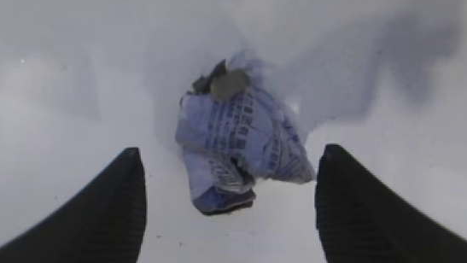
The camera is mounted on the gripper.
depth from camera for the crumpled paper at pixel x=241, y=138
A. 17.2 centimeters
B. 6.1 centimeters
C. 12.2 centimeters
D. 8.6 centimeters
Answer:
C
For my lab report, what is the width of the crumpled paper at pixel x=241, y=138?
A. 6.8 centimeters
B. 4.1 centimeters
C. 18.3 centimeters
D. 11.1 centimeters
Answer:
B
